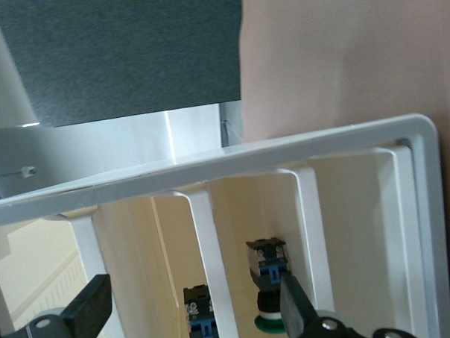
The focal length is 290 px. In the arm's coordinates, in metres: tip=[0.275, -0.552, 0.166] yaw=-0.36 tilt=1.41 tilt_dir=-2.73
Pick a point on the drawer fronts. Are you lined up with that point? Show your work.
Drawer fronts: at (205, 247)
Spot straight below the gripper: (431, 234)
Offset right in the image ≈ -0.020 m
Offset up in the image ≈ 0.011 m (measured parallel to the ground, though from here the point appears below the landing spot)
Image right, in the arm's axes = (cos(yaw), sin(yaw)) = (cos(-0.36), sin(-0.36)) = (0.936, -0.352)
Image up, in the arm's axes = (-sin(yaw), cos(yaw)) = (0.352, 0.936)
Move = offset right × image right + offset up × image up = -0.020 × (0.936, -0.352) + 0.011 × (0.352, 0.936) = (-0.015, 0.017) m
Goal = tip + move = (0.275, -0.552) + (-0.015, 0.017) = (0.260, -0.535) m
Distance to move = √((-0.015)² + 0.017²) = 0.023 m
Lined up (within 0.02 m)? 0.023 ≥ 0.02, so no
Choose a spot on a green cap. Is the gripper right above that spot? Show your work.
Green cap: at (270, 323)
Spot straight below the gripper: (431, 234)
Offset right in the image ≈ 0.001 m
Offset up in the image ≈ -0.110 m
Image right, in the arm's axes = (cos(yaw), sin(yaw)) = (cos(-0.36), sin(-0.36)) = (0.936, -0.352)
Image up, in the arm's axes = (-sin(yaw), cos(yaw)) = (0.352, 0.936)
Move = offset right × image right + offset up × image up = 0.001 × (0.936, -0.352) + (-0.110) × (0.352, 0.936) = (-0.038, -0.103) m
Goal = tip + move = (0.275, -0.552) + (-0.038, -0.103) = (0.237, -0.655) m
Distance to move = √((-0.038)² + (-0.103)²) = 0.110 m
Lined up (within 0.02 m)? 0.110 ≥ 0.02, so no
